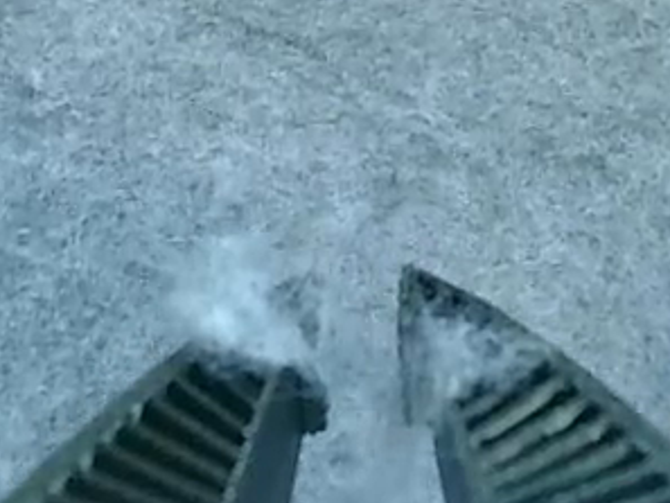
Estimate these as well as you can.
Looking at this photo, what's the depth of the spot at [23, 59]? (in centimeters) 23.0 centimeters
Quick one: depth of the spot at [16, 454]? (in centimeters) 18.9 centimeters
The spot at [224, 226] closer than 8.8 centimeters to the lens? no
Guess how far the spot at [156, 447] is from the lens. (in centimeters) 9.7 centimeters
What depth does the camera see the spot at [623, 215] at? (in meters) 0.208 meters
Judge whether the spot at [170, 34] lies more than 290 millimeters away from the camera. no
